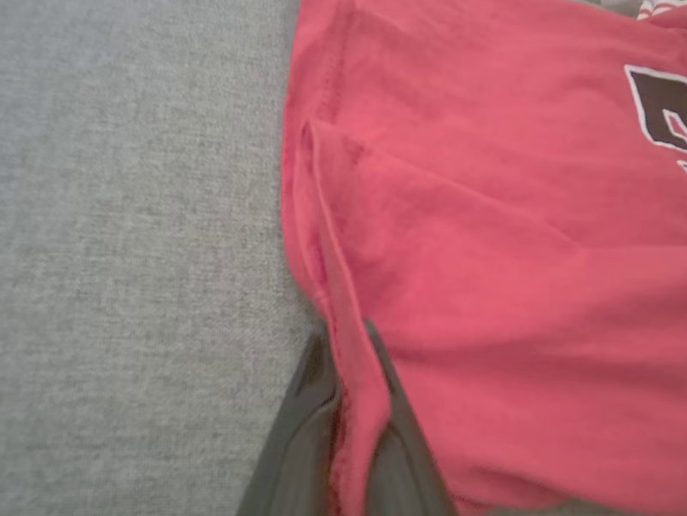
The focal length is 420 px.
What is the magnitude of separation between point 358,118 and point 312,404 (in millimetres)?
92

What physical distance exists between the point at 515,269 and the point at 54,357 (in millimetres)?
111

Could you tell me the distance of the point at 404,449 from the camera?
2.65 inches

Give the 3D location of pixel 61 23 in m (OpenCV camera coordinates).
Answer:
(-0.091, -0.076, 0.137)

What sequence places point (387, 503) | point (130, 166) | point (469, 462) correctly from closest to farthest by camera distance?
point (387, 503) < point (469, 462) < point (130, 166)

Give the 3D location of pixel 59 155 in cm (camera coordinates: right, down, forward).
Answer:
(-7.3, -2.6, 10.8)

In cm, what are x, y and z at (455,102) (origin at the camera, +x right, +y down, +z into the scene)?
(3.9, -5.4, 14.9)

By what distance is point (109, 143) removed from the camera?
0.373 ft

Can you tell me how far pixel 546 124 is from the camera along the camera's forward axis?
151 mm

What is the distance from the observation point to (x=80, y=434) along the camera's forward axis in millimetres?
76

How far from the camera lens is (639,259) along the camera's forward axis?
4.46 inches

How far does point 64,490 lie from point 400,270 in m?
0.09

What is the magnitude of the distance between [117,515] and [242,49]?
143mm

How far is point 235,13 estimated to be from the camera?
0.534 feet

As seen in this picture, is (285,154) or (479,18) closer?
(285,154)

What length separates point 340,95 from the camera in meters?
0.13

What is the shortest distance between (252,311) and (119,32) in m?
0.11

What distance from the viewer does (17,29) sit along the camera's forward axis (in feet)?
0.43

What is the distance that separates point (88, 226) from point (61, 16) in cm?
8.8

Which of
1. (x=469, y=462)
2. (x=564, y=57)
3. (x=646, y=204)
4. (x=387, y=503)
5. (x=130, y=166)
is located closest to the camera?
(x=387, y=503)

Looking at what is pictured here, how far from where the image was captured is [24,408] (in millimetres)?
76

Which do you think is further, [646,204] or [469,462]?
[646,204]

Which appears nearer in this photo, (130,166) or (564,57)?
(130,166)
